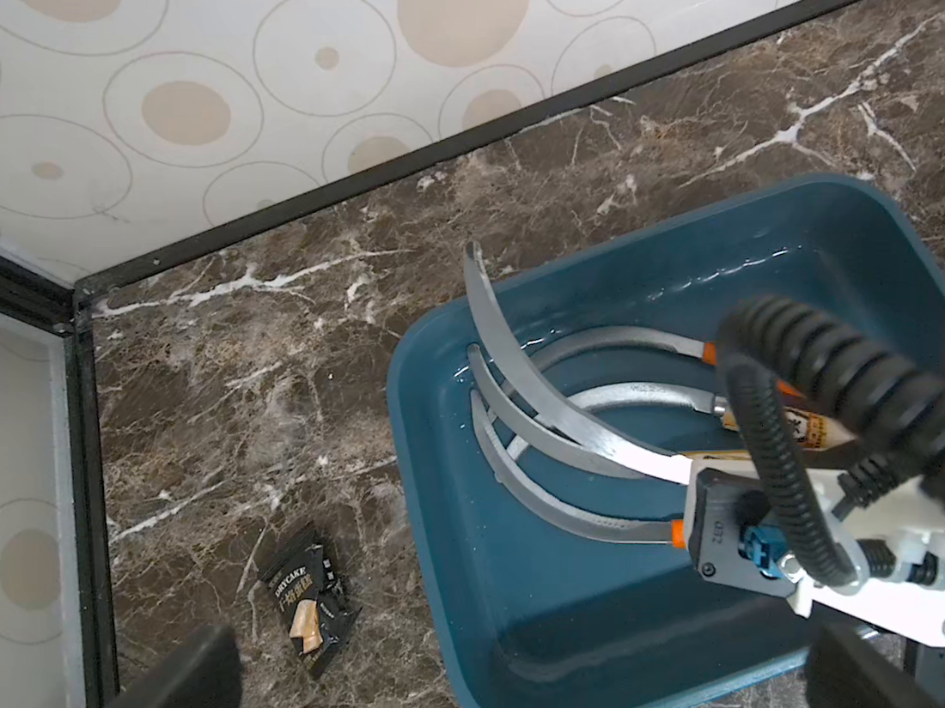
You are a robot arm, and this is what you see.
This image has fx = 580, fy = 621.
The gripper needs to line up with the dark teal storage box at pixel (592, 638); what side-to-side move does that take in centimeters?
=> right: 4.3cm
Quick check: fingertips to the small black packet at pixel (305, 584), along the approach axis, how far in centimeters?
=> roughly 20.9cm
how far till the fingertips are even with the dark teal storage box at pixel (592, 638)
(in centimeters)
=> roughly 18.3cm
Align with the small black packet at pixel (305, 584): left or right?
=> left
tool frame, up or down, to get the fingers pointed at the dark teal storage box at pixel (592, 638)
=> down
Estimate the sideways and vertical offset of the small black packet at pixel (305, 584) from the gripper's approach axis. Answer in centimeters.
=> left: 14.6cm; down: 22.9cm
